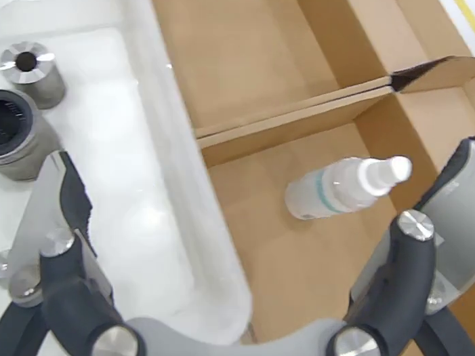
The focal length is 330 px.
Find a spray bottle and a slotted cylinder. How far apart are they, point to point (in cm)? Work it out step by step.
Spray bottle: pixel (336, 192), depth: about 23.6 cm
Slotted cylinder: pixel (32, 74), depth: about 24.4 cm
Gap in the image plane: about 24.5 cm
Depth gap = 24.4 - 23.6 = 0.8 cm
Total distance = sqrt(gap in the image plane^2 + depth gap^2) = sqrt(24.5^2 + 0.8^2) = 24.5 cm
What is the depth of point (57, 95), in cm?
28.2
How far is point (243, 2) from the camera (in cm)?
38.4
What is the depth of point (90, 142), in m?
0.288
